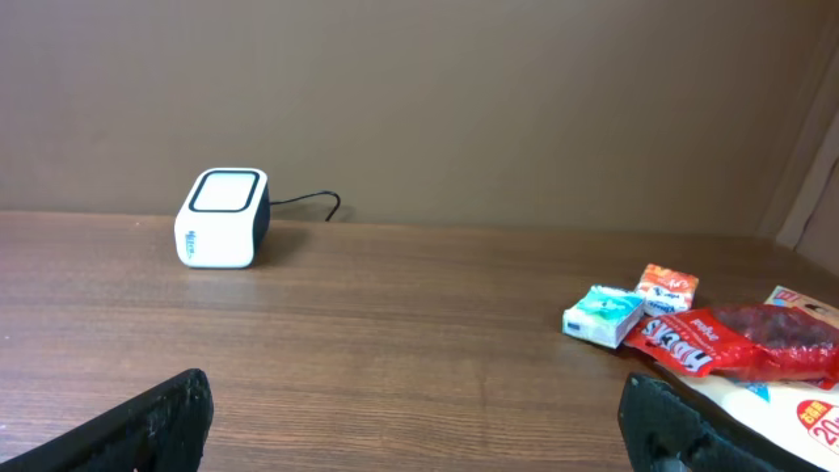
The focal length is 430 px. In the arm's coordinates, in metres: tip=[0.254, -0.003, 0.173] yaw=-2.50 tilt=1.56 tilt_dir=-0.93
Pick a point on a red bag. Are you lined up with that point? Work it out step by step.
Red bag: pixel (764, 342)
Spot straight below the gripper: below the picture
Gap right in the picture ≈ 0.270 m
Gap up in the picture ≈ 0.186 m
Picture right, in the arm's axes = (cos(yaw), sin(yaw)) = (cos(-2.50), sin(-2.50)) = (-0.801, -0.598)
Picture up, in the arm's axes = (-sin(yaw), cos(yaw)) = (0.598, -0.801)
Move = gap right × picture right + gap up × picture up = 0.270 × (-0.801, -0.598) + 0.186 × (0.598, -0.801) = (-0.105, -0.310) m
Goal = tip + move = (0.254, -0.003) + (-0.105, -0.310) = (0.149, -0.313) m
Length of the move = √((-0.105)² + (-0.310)²) = 0.327 m
Lined up (within 0.02 m)? 0.327 ≥ 0.02, so no
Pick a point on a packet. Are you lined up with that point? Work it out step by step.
Packet: pixel (665, 287)
Spot straight below the gripper: below the picture
Gap right in the picture ≈ 0.273 m
Gap up in the picture ≈ 0.317 m
Picture right, in the arm's axes = (cos(yaw), sin(yaw)) = (cos(-2.50), sin(-2.50)) = (-0.801, -0.598)
Picture up, in the arm's axes = (-sin(yaw), cos(yaw)) = (0.598, -0.801)
Move = gap right × picture right + gap up × picture up = 0.273 × (-0.801, -0.598) + 0.317 × (0.598, -0.801) = (-0.029, -0.417) m
Goal = tip + move = (0.254, -0.003) + (-0.029, -0.417) = (0.225, -0.420) m
Length of the move = √((-0.029)² + (-0.417)²) = 0.418 m
Lined up (within 0.02 m)? 0.418 ≥ 0.02, so no
